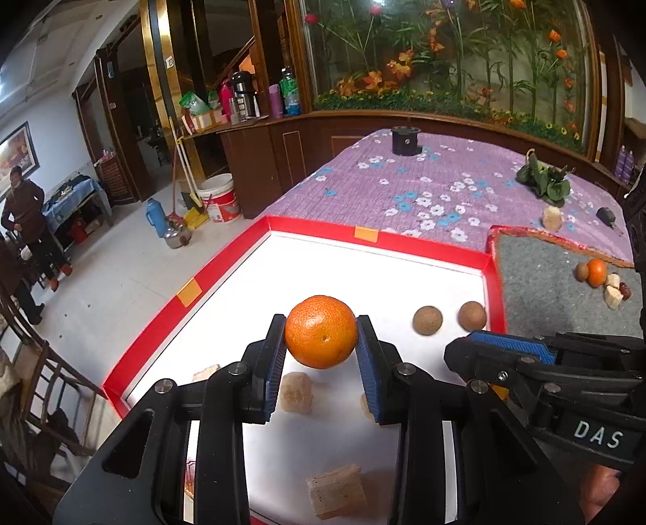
(1) how much farther is the surface at (x=267, y=234) compared to the surface at (x=209, y=326)
Measure in mm. Digits only.
Solution: 100
(2) how much farther is the surface at (x=242, y=204) compared to the surface at (x=275, y=158)
Measure in mm. Digits only.
Solution: 386
(3) how much farther is the surface at (x=334, y=244) compared to the surface at (x=376, y=473)
Measure in mm. Digits only.
Solution: 174
(4) Camera-to-surface at (x=489, y=317) range? Measure in mm. Digits only.
Solution: 174
